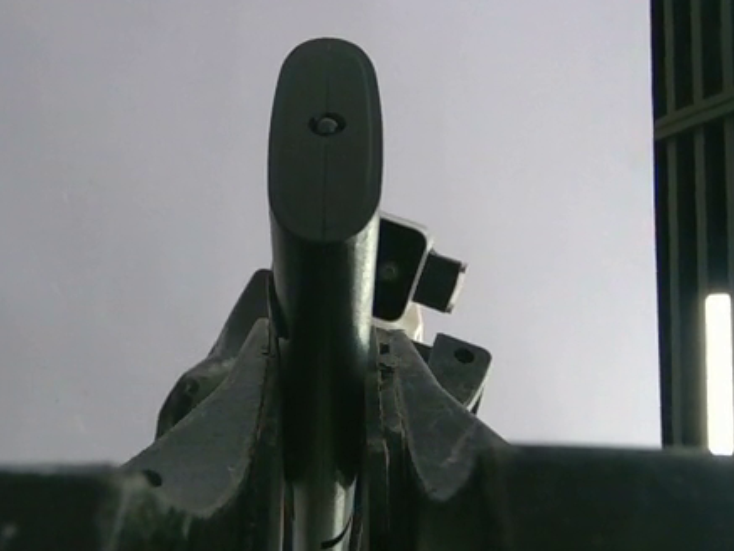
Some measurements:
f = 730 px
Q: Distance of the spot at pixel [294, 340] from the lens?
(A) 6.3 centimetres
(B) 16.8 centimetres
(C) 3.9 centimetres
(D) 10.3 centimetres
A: (D) 10.3 centimetres
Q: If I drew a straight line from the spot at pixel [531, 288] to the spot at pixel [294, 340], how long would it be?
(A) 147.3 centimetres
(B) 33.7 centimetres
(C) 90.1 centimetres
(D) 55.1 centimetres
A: (C) 90.1 centimetres
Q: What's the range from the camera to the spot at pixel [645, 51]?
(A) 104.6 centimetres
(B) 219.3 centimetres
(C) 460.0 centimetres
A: (A) 104.6 centimetres
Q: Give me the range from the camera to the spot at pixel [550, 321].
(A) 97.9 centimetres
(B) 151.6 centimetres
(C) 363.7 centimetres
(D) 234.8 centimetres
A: (A) 97.9 centimetres
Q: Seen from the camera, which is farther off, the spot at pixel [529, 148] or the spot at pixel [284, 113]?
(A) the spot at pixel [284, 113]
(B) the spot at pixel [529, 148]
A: (B) the spot at pixel [529, 148]
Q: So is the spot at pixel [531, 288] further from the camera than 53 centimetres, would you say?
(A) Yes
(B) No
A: (A) Yes
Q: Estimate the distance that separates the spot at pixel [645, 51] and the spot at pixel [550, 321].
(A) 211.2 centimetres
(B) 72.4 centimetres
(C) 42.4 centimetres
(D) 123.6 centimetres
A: (C) 42.4 centimetres
